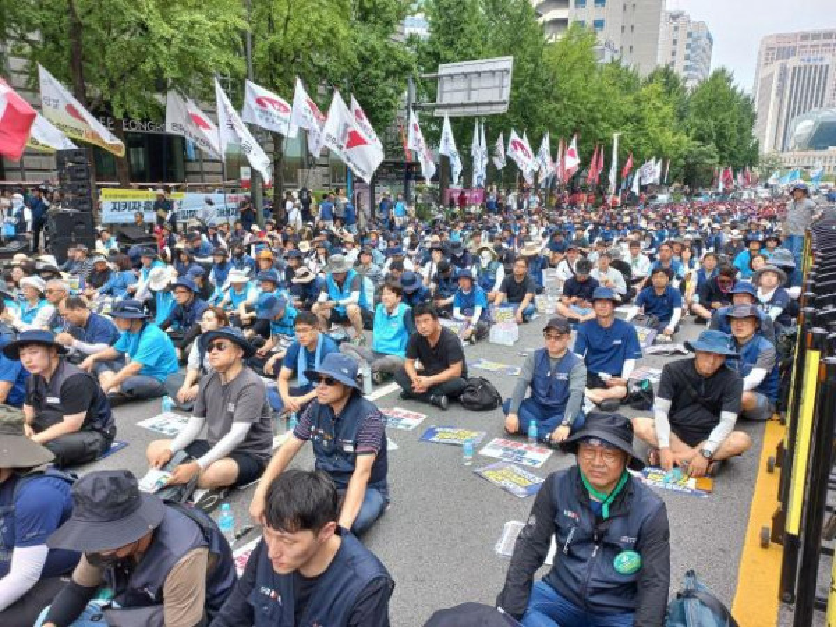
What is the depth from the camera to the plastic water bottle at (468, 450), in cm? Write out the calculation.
Edges: (468, 438), (468, 466)
True span across the view: about 25.9 cm
Apparent span = 466 - 438 = 28 px
Focal length: about 630 px
Distance = focal length * true span / apparent span = 630 * 25.9 / 28 = 582.8 cm
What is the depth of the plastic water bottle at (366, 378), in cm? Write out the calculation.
Edges: (363, 362), (370, 394)
True span across the view: about 40.0 cm
Apparent span = sqrt((370 - 363)^2 + (394 - 362)^2) = 33 px
Distance = focal length * true span / apparent span = 630 * 40.0 / 33 = 763.6 cm
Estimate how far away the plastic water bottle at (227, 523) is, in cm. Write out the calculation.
Edges: (228, 502), (230, 545)
True span across the view: about 31.2 cm
Apparent span = sqrt((230 - 228)^2 + (545 - 502)^2) = 43 px
Distance = focal length * true span / apparent span = 630 * 31.2 / 43 = 457.1 cm
